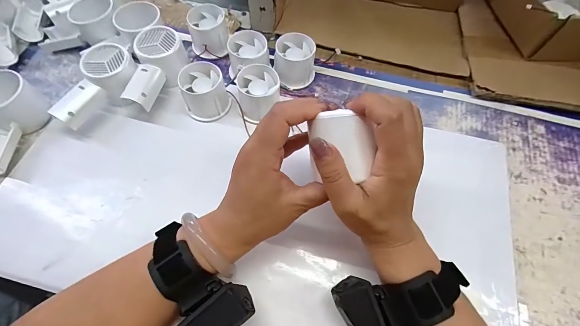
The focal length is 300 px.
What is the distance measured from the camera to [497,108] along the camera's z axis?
15.75 inches

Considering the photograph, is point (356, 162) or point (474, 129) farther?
point (474, 129)

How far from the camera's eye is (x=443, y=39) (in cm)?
47.3

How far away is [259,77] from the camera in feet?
1.21

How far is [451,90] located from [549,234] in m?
0.21

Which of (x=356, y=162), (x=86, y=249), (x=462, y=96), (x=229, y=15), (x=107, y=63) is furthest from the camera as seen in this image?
(x=229, y=15)

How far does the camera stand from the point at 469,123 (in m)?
0.39

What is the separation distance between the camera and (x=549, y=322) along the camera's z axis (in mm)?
289

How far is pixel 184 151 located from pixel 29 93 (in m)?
0.18

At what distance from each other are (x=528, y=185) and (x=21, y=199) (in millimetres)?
581

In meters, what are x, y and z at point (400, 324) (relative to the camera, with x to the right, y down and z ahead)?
(0.088, 0.129, 0.239)

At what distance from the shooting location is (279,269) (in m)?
0.30

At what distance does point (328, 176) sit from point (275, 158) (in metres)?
0.04

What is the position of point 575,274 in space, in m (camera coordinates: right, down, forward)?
(0.296, 0.116, 0.309)

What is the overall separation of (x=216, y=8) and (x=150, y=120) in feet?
0.59

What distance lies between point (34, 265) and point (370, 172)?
34.0cm

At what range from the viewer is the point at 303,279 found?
0.991 feet

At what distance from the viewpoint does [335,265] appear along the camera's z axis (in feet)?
1.02

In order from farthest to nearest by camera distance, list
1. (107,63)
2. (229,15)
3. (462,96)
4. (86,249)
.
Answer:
(229,15) > (462,96) > (107,63) > (86,249)

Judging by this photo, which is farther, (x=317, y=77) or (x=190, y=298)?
(x=317, y=77)

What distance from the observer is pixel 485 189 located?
0.35 meters

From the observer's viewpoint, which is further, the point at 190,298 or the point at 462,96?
the point at 462,96

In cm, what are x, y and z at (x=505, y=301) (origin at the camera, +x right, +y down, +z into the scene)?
(21.3, 13.7, 29.5)
